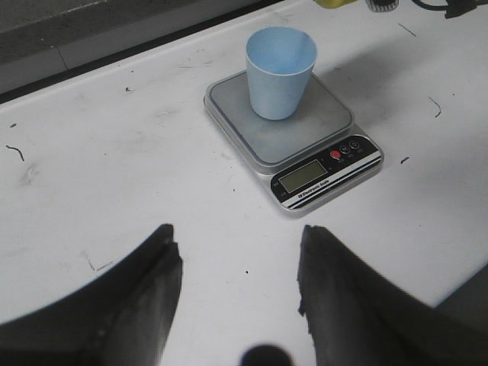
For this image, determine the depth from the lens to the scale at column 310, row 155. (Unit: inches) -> 17.0 in
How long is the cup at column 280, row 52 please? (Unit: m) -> 0.099 m
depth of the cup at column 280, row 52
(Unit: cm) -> 42.3 cm
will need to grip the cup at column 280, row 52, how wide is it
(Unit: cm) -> 6.5 cm
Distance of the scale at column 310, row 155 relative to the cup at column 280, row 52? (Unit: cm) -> 12.2 cm
